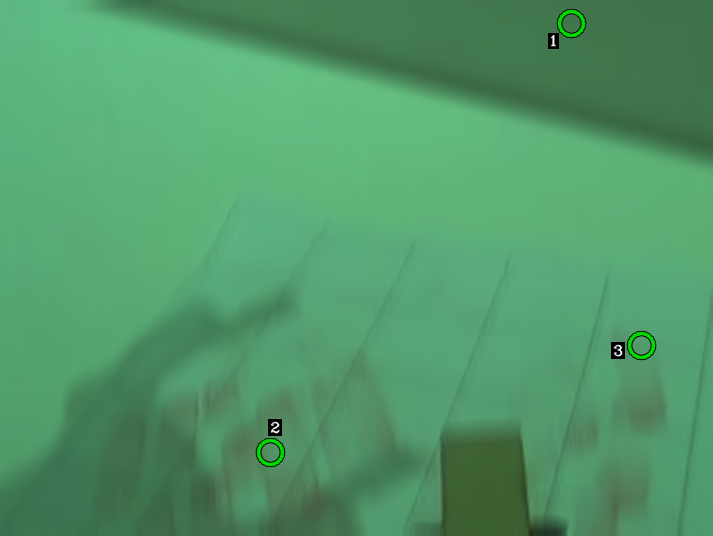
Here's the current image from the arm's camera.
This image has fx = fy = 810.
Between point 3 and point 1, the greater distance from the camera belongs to point 1.
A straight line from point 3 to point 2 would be 14.8 centimetres long.
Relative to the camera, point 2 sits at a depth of 30.9 centimetres.
